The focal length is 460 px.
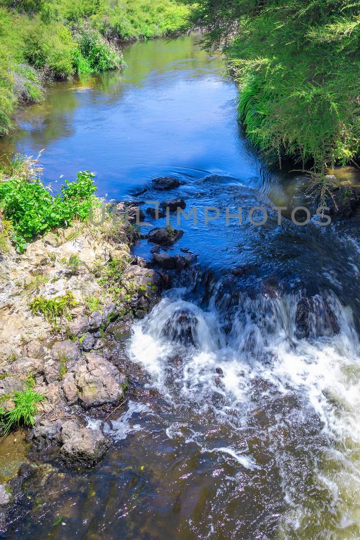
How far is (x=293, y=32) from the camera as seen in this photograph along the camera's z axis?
9.32 m

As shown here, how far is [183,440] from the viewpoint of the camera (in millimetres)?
6729

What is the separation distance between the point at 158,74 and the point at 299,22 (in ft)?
62.2

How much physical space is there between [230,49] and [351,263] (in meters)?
7.65

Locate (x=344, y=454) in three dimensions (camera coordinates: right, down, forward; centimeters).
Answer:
(222, 245, 635)

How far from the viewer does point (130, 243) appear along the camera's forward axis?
1028 centimetres

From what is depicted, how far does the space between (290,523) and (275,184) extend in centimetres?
910

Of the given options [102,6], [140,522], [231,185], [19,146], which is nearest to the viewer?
[140,522]

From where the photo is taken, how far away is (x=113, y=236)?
9960mm

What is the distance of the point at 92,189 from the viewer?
9.79 metres

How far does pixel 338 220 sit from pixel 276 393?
16.2ft

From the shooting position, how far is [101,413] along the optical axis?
709 cm

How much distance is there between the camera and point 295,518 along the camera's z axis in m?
5.74

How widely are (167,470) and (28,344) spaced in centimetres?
297

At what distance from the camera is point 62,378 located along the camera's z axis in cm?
731

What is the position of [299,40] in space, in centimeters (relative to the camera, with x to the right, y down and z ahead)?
(261, -503, 934)

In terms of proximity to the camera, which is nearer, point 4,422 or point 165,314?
point 4,422

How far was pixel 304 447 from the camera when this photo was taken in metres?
6.47

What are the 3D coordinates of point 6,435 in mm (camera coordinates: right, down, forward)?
(-2367, 2239, 6768)

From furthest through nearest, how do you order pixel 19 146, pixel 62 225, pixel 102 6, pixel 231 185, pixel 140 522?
pixel 102 6 → pixel 19 146 → pixel 231 185 → pixel 62 225 → pixel 140 522

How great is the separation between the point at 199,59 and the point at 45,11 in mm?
10277

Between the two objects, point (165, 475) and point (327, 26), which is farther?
point (327, 26)

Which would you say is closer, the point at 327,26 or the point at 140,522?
the point at 140,522
